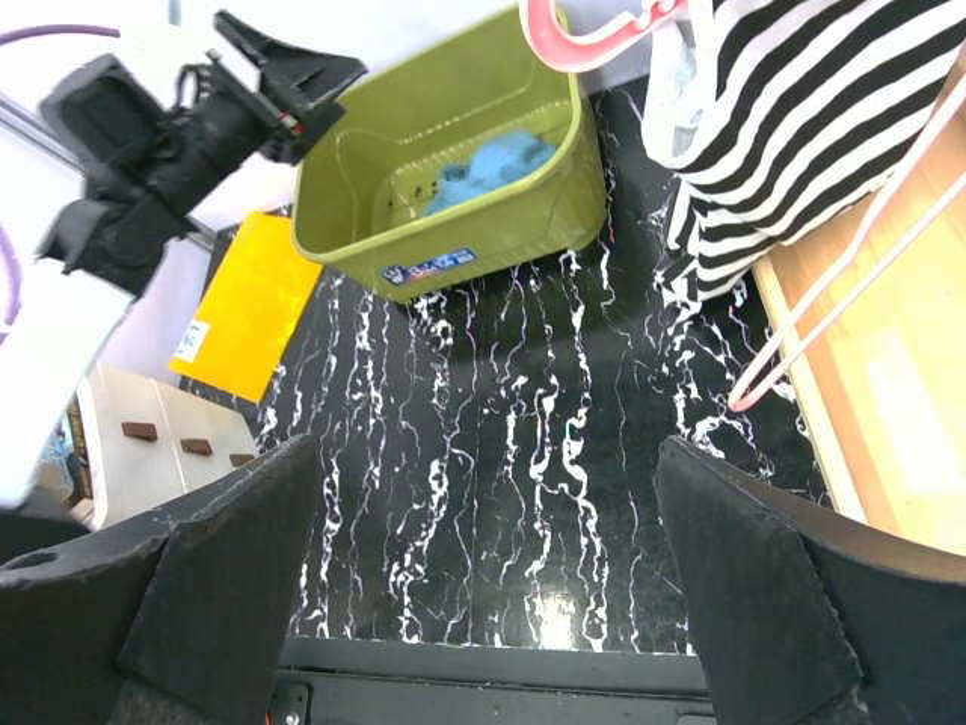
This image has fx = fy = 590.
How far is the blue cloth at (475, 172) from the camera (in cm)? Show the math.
Real size ≈ 14.8 cm
Opposite edges: (438, 188), (545, 143)
Size in pixels = √((545 - 438)² + (188 - 143)²) = 116 px
Distance from the camera = focal length × real size / size in pixels = 590 × 14.8 / 116 = 75.3 cm
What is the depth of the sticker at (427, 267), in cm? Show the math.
Real size ≈ 11.7 cm
Opposite edges: (385, 278), (474, 256)
Size in pixels = √((474 - 385)² + (278 - 256)²) = 92 px
Distance from the camera = focal length × real size / size in pixels = 590 × 11.7 / 92 = 75.0 cm
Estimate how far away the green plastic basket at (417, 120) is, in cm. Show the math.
Real size ≈ 30.1 cm
Opposite edges: (407, 62), (473, 277)
Size in pixels = √((473 - 407)² + (277 - 62)²) = 225 px
Distance from the camera = focal length × real size / size in pixels = 590 × 30.1 / 225 = 78.9 cm
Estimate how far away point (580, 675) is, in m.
0.557
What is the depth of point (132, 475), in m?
0.626
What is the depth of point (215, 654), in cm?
9.4
